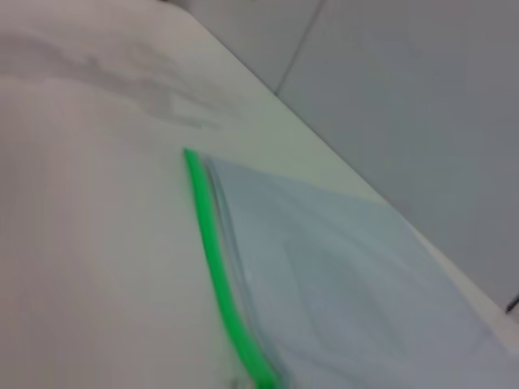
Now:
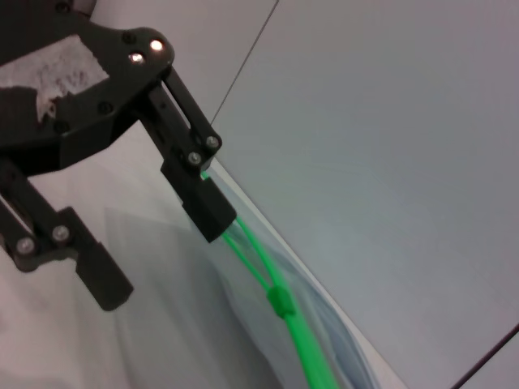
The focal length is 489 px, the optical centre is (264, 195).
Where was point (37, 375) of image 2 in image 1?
[169, 236]
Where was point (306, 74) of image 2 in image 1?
[376, 15]
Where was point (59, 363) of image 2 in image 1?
[184, 230]
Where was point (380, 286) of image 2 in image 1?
[456, 205]
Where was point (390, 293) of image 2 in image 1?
[466, 211]
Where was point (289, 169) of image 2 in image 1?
[362, 108]
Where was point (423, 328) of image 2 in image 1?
[500, 239]
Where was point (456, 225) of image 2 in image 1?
out of view
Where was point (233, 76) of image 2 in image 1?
[305, 28]
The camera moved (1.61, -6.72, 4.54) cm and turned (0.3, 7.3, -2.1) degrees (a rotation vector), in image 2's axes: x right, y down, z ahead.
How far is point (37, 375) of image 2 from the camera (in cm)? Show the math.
In image 1: (169, 236)
Lens distortion: small
Without the rotation = (169, 236) rotated by (-0.3, -7.3, 2.1) degrees = (101, 235)
Parallax in y = 235 - 375 = -140 px
Pixels from centre = 235 - 195 = 40 px
Depth = (focal length * move down - pixels from centre * move ahead) / parallax = (489 * (-6.72) - 40 * 4.54) / (-140) = (-3286.08 - 181.6) / (-140) = -3467.68 / (-140) = 24.8 cm
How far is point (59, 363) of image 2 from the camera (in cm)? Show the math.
In image 1: (184, 230)
Lens distortion: small
Without the rotation = (184, 230) rotated by (-0.3, -7.3, 2.1) degrees = (117, 229)
Parallax in y = 229 - 363 = -134 px
Pixels from centre = 229 - 195 = 34 px
Depth = (focal length * move down - pixels from centre * move ahead) / parallax = (489 * (-6.72) - 34 * 4.54) / (-134) = (-3286.08 - 154.36) / (-134) = -3440.44 / (-134) = 25.7 cm
